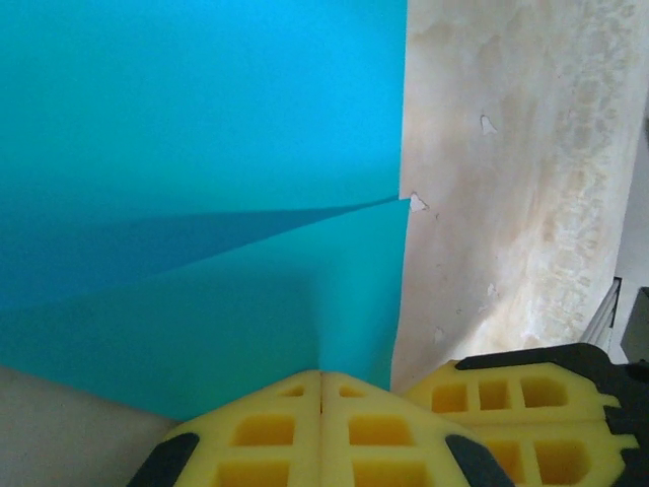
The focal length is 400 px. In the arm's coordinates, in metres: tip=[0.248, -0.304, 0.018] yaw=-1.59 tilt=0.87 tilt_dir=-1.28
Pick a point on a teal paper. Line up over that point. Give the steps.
Teal paper: at (203, 151)
Going straight down, the gripper lands at: (311, 387)
Gap right in the picture ≈ -0.026 m
Gap up in the picture ≈ 0.055 m
Picture right, in the arm's axes = (cos(yaw), sin(yaw)) = (cos(-1.59), sin(-1.59)) = (-0.019, -1.000)
Picture up, in the arm's axes = (-sin(yaw), cos(yaw)) = (1.000, -0.019)
Move = gap right × picture right + gap up × picture up = -0.026 × (-0.019, -1.000) + 0.055 × (1.000, -0.019) = (0.055, 0.025) m
Goal = tip + move = (0.248, -0.304) + (0.055, 0.025) = (0.303, -0.279) m
Distance to move = √(0.055² + 0.025²) = 0.060 m
Lined up before the move (within 0.02 m)? 0.060 ≥ 0.02, so no
